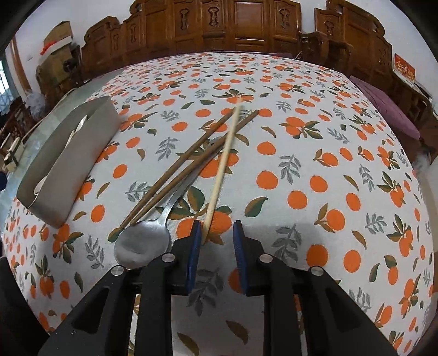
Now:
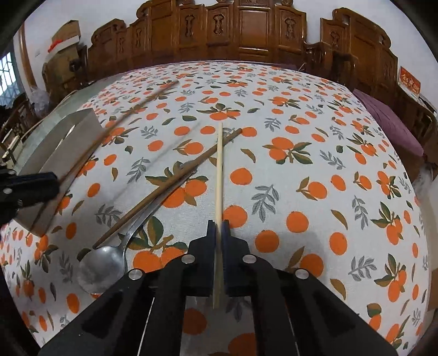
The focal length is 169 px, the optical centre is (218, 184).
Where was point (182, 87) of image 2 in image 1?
[191, 76]
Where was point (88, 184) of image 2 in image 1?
[112, 166]
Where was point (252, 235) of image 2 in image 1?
[285, 195]
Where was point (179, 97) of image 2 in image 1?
[192, 85]
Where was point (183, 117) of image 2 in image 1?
[201, 101]
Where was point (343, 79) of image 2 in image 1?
[340, 66]
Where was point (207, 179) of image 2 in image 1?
[237, 152]
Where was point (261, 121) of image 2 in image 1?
[273, 104]
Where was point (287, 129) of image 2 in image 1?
[296, 110]
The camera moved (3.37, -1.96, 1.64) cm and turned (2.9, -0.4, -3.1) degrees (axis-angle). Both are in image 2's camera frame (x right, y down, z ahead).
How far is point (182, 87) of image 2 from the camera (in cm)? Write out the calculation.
Match in image 1: (191, 76)
Lens distortion: too large to triangulate
Depth by eye ~ 32.2 cm
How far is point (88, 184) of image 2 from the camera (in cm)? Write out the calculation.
Match in image 1: (112, 166)
Lens distortion: too large to triangulate
Depth by eye ~ 16.8 cm
